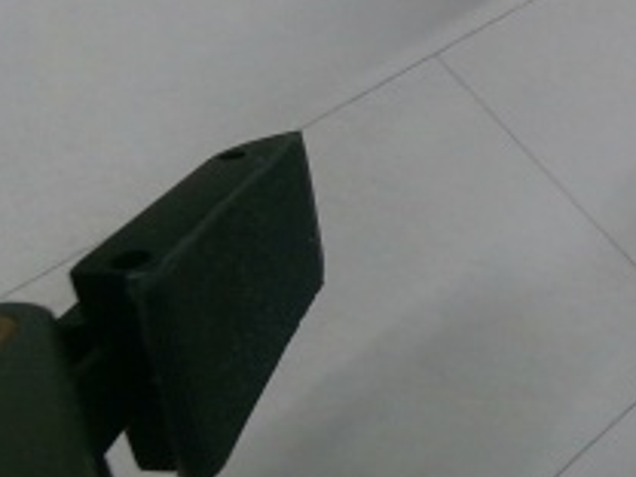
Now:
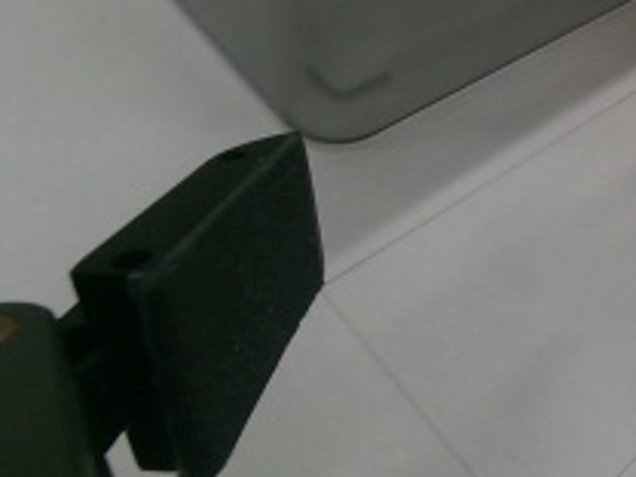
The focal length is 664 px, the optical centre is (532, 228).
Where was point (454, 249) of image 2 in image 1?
[583, 18]
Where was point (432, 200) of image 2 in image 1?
out of view
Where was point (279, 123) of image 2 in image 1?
out of view
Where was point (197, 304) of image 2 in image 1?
on the gripper
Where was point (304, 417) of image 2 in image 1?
[425, 182]
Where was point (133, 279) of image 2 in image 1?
on the gripper
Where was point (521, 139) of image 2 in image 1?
out of view
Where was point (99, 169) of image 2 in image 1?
out of view
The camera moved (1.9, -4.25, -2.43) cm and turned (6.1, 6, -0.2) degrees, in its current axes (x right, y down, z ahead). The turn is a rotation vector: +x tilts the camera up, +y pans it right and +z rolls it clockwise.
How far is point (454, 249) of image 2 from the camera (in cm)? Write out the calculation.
Same point in image 1: (583, 18)
Lens distortion: small
With the camera's turn undone = (583, 18) rotated by (-6.1, -6, 0.2) degrees = (513, 94)
Parallax in y = 94 - 249 = -155 px
Pixels from centre = 94 - 228 = -134 px
Depth = (focal length * move down - pixels from centre * move ahead) / parallax = (664 * (-4.25) - (-134) * (-2.43)) / (-155) = (-2822 - 325.62) / (-155) = -3147.62 / (-155) = 20.3 cm
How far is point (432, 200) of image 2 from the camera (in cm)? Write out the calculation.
Same point in image 1: out of view, so can't triangulate
Estimated depth ≈ 21.1 cm
